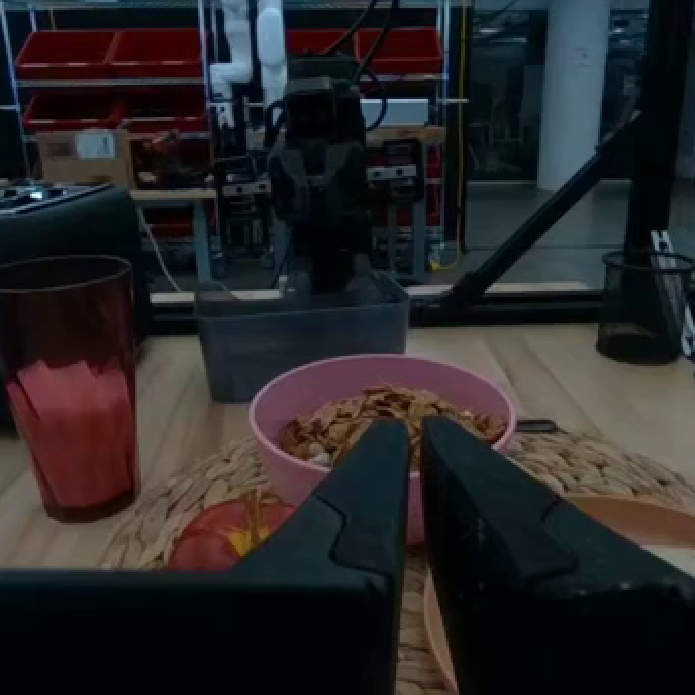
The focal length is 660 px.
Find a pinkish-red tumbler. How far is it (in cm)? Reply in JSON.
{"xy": [51, 300], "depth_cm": 36.4}
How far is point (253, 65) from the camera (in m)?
2.64
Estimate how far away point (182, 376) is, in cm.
64.8
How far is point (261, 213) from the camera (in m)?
0.62
